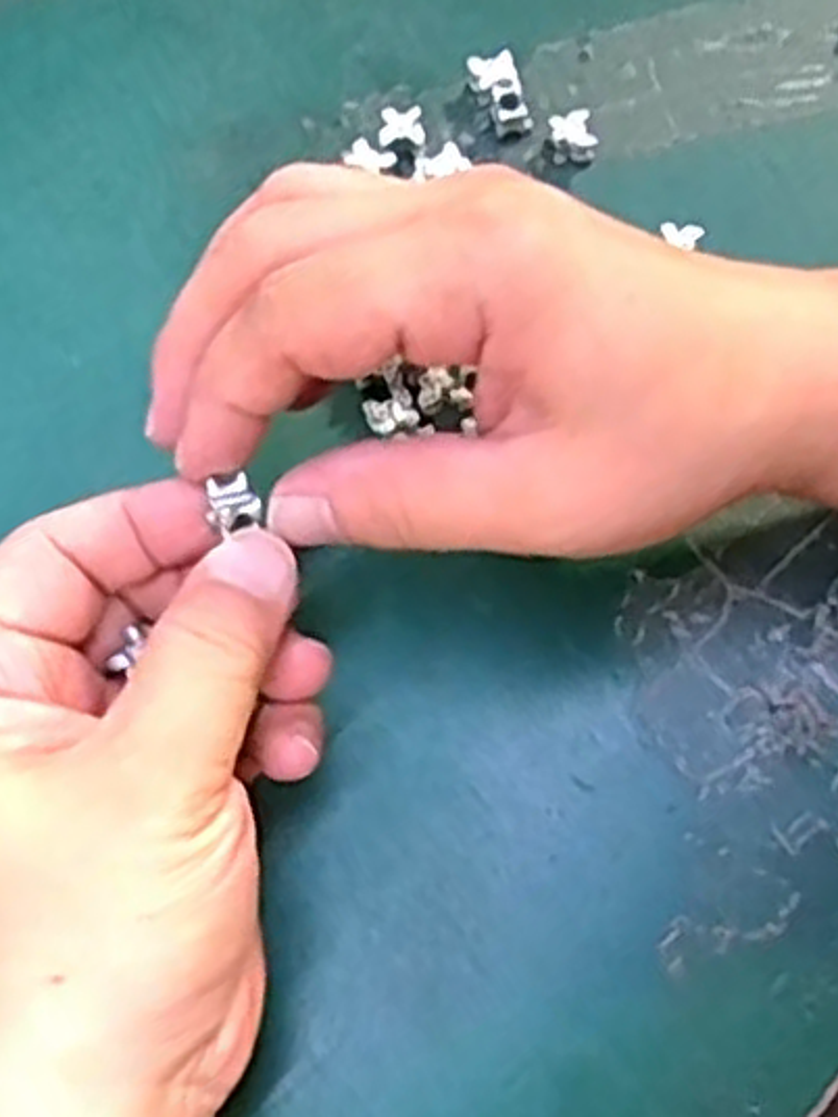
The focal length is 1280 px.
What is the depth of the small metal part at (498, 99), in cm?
33.6
